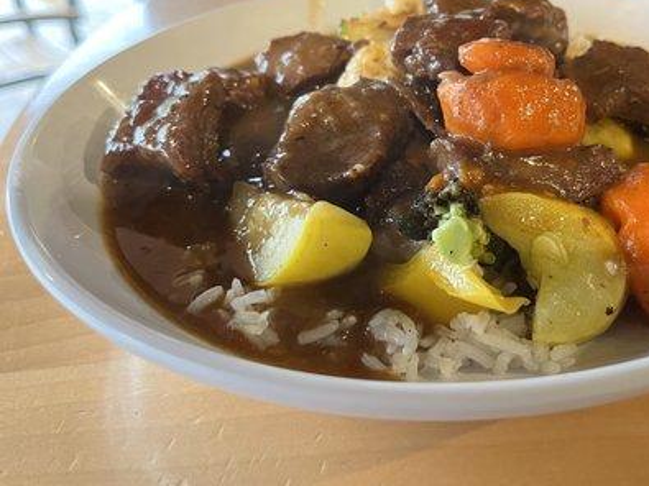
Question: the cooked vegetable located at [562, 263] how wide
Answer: about 2.6cm

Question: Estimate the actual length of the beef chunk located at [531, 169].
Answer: about 5.2cm

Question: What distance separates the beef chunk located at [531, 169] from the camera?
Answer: about 34.7cm

